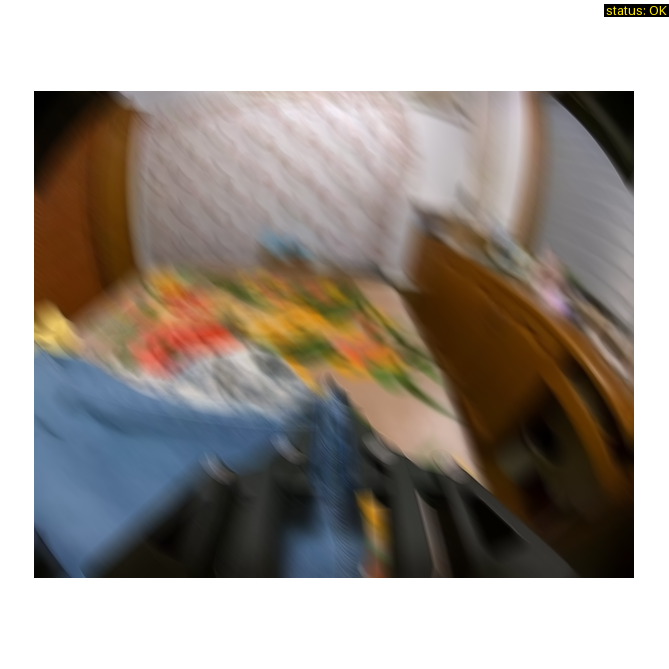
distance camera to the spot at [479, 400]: 105.5 cm
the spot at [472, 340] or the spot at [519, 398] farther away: the spot at [472, 340]
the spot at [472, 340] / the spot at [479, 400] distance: 34.6 cm
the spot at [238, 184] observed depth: 147.3 cm
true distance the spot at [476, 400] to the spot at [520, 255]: 105.6 cm
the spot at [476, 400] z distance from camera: 107.8 cm
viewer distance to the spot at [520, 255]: 110.3 cm
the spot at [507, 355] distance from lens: 88.9 cm
